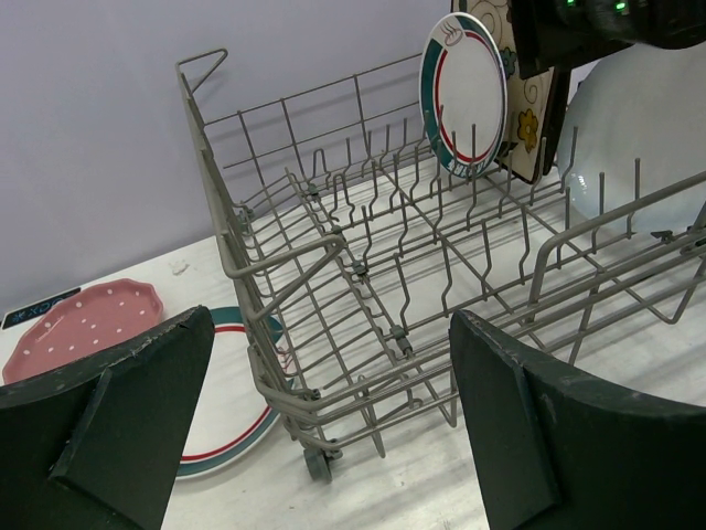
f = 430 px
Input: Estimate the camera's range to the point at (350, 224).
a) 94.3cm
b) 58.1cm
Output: b)
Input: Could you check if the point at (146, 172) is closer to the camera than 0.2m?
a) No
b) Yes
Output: a)
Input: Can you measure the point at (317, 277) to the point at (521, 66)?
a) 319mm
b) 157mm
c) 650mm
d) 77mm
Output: a)
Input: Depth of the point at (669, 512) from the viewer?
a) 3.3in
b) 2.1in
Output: b)
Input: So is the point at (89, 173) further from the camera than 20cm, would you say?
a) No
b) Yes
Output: b)
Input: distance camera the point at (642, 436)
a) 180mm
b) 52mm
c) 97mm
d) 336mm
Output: b)
